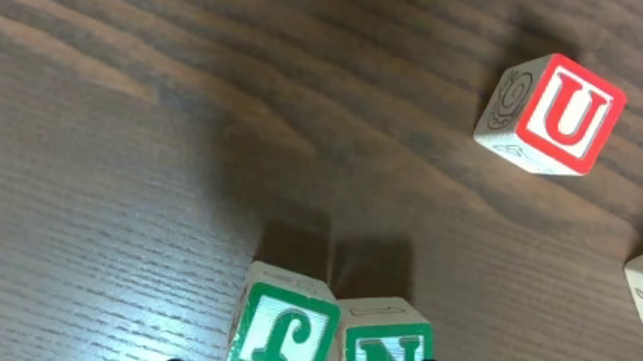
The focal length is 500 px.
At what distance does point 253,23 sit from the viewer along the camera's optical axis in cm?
18.0

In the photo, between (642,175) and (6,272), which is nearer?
(6,272)

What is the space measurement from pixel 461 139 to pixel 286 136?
0.067m

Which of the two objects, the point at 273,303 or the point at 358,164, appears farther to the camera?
the point at 358,164

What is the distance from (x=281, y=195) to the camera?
0.183 metres

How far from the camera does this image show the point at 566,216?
0.201m

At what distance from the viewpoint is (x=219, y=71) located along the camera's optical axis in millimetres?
178

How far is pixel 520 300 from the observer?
0.200m

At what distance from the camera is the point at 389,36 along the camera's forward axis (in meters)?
0.187

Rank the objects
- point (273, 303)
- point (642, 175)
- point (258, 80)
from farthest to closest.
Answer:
point (642, 175)
point (258, 80)
point (273, 303)

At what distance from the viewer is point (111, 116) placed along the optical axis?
173 millimetres

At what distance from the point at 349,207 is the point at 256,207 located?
0.034m

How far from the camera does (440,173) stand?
0.631 ft

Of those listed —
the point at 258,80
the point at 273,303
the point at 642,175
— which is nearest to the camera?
the point at 273,303

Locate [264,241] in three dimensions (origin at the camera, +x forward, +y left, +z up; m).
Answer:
(0.183, 0.021, -0.022)

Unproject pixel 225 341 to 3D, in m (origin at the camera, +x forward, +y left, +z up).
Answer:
(0.182, 0.036, -0.060)

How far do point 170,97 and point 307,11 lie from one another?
0.058m

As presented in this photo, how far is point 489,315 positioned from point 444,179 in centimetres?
5.7

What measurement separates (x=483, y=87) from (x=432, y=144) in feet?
0.095

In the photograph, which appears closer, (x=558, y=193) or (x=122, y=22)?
(x=122, y=22)

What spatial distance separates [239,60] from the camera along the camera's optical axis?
0.179 metres

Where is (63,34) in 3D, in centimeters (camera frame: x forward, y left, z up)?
(17.0, 8.8, 5.0)

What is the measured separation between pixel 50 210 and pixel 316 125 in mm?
99
